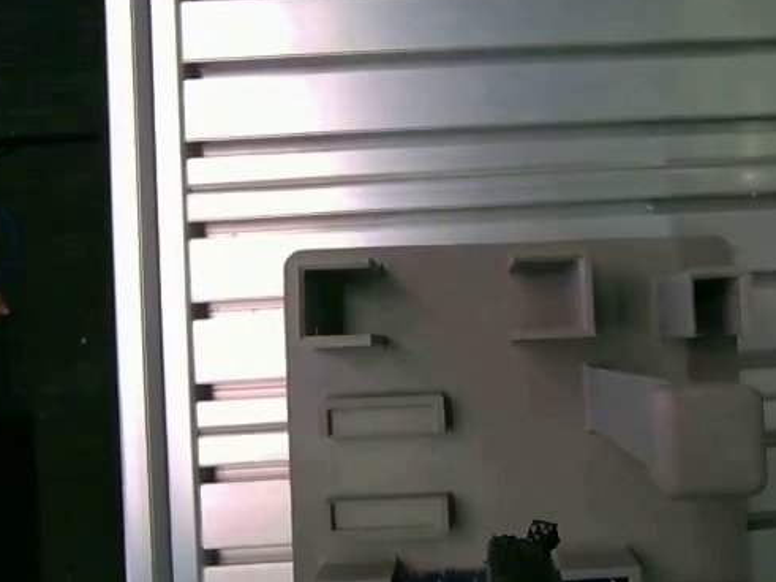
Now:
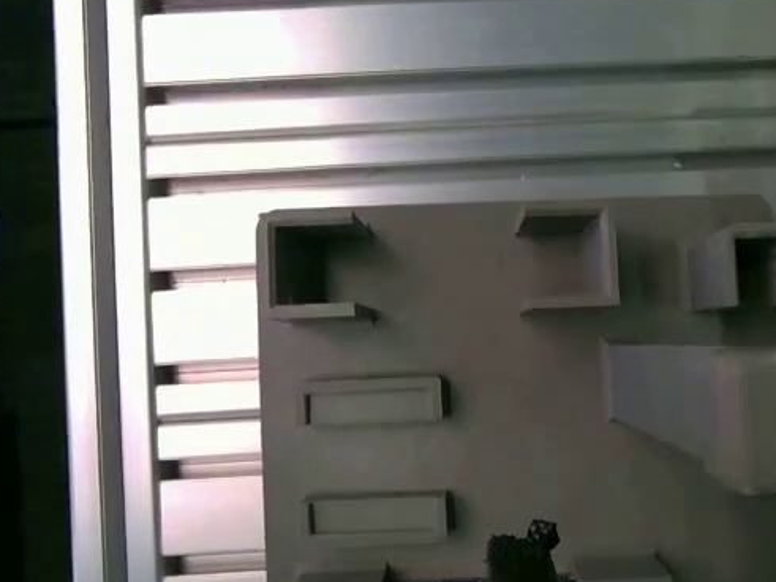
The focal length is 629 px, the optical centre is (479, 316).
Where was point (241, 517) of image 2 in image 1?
[271, 516]
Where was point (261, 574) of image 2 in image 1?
[288, 565]
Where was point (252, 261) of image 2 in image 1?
[279, 294]
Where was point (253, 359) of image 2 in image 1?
[280, 379]
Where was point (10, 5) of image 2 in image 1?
[27, 24]
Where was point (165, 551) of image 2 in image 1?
[205, 545]
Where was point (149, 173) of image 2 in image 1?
[190, 217]
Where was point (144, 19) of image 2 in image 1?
[186, 83]
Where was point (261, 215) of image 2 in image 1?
[290, 257]
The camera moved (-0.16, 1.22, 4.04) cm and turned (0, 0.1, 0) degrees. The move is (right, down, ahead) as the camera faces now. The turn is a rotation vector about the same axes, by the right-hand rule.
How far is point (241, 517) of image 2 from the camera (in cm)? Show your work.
Same point in image 1: (271, 516)
Lens distortion: small
With the camera's turn undone = (271, 516) rotated by (0, -0.1, 0) degrees = (270, 516)
Disparity in x = 270 - 241 = 29 px
Pixels from centre = 270 - 479 = -209 px
Depth = (focal length × move right - pixels from centre × move ahead) / disparity = (629 × (-0.16) - (-209) × 4.04) / 29 = (-100.64 - (-844.36)) / 29 = 743.72 / 29 = 25.6 cm
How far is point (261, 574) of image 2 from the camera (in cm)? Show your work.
Same point in image 1: (288, 565)
Lens distortion: small
With the camera's turn undone = (288, 565) rotated by (0, -0.1, 0) degrees = (287, 565)
Disparity in x = 287 - 261 = 26 px
Pixels from centre = 287 - 479 = -192 px
Depth = (focal length × move right - pixels from centre × move ahead) / disparity = (629 × (-0.16) - (-192) × 4.04) / 26 = (-100.64 - (-775.68)) / 26 = 675.04 / 26 = 26.0 cm
